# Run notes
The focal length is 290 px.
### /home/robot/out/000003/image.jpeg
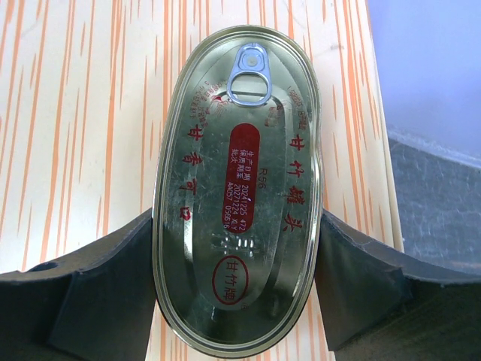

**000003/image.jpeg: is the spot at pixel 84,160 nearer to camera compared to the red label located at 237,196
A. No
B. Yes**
A

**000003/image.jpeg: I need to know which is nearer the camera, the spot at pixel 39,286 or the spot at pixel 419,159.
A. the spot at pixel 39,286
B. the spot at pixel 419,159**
A

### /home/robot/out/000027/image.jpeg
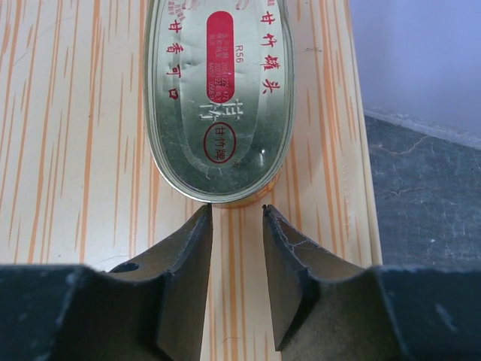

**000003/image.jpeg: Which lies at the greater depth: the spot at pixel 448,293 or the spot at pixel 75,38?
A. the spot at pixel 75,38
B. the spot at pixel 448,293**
A

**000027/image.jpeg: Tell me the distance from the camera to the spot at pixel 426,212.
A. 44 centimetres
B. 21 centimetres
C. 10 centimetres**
A

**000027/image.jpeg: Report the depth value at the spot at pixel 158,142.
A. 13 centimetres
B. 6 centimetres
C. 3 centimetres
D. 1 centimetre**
A

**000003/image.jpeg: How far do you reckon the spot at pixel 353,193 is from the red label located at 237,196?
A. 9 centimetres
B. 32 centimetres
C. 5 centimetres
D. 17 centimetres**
A

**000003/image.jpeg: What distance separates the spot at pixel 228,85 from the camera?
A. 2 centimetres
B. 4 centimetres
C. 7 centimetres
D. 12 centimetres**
D

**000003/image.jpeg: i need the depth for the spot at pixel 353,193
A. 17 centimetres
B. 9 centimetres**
A

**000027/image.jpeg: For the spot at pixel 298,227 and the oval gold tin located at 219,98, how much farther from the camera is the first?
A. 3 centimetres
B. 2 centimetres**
A

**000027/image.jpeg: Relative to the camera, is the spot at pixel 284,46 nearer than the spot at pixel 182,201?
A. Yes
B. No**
A

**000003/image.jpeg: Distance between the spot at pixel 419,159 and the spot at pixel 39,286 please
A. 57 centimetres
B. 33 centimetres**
A

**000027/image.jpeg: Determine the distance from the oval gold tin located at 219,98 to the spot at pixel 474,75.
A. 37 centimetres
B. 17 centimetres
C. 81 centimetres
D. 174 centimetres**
A

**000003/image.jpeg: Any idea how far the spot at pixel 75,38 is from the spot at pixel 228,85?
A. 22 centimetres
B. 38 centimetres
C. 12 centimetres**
C

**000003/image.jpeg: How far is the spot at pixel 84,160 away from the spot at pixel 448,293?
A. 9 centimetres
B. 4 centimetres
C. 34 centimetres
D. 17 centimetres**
D

